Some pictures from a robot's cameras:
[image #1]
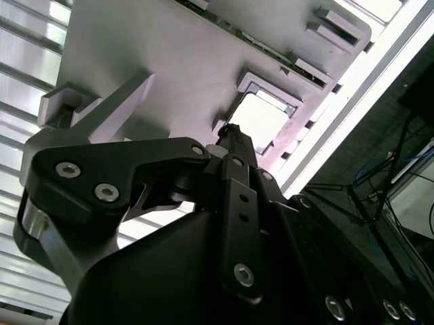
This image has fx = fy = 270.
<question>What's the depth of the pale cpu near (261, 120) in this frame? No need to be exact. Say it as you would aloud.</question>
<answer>nine inches</answer>
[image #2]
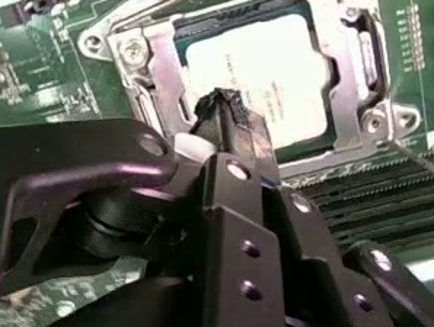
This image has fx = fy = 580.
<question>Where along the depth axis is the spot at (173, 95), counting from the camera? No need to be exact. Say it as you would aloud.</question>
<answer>seven inches</answer>
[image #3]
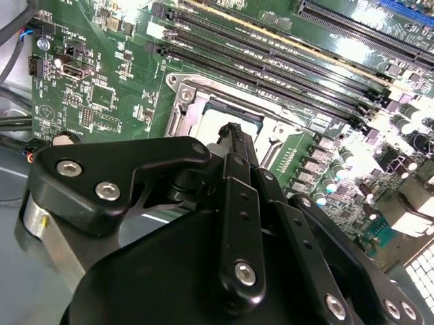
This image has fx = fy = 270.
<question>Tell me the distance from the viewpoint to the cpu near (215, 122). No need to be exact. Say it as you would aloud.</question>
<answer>seven inches</answer>
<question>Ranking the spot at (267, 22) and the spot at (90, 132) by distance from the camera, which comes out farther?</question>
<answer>the spot at (90, 132)</answer>
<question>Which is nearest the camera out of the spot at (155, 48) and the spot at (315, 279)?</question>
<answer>the spot at (315, 279)</answer>
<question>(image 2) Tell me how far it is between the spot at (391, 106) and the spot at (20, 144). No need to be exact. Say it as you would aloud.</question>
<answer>five inches</answer>
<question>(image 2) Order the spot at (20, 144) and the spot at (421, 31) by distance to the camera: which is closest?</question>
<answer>the spot at (20, 144)</answer>
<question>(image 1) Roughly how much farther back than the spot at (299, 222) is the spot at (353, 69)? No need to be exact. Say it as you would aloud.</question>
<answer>five inches</answer>
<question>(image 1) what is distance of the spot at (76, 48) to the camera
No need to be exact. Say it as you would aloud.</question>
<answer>nine inches</answer>
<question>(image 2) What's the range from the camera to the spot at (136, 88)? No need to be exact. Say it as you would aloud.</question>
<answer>seven inches</answer>
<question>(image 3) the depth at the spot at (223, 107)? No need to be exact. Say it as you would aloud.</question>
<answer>seven inches</answer>
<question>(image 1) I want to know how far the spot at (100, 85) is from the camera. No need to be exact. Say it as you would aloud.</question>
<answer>nine inches</answer>
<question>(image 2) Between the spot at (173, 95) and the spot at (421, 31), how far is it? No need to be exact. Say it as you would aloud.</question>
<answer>three inches</answer>
